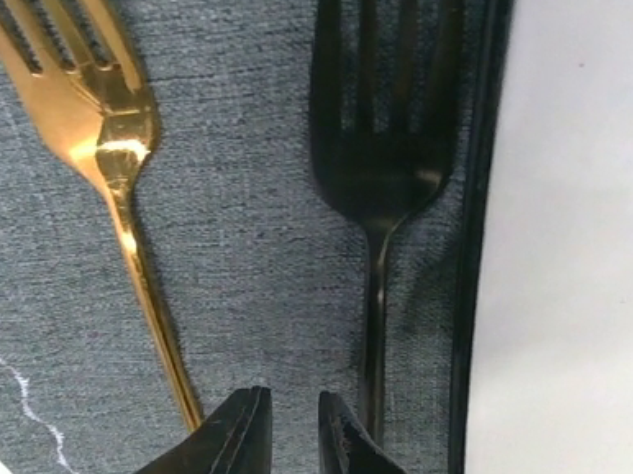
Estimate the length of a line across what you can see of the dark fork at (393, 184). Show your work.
Physical size ~ 2.4 cm
Endpoints: (315, 180), (443, 188)
Size in pixels = sqrt((443 - 315)**2 + (188 - 180)**2) = 128 px
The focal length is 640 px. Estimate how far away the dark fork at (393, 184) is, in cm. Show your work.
Depth = focal length * physical size / size in pixels = 640 * 2.4 / 128 = 12.0 cm
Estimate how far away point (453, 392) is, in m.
0.15
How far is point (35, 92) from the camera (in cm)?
11.5
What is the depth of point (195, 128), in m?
0.12
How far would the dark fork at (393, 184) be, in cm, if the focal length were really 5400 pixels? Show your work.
Depth = focal length * physical size / size in pixels = 5400 * 2.4 / 128 = 101.2 cm
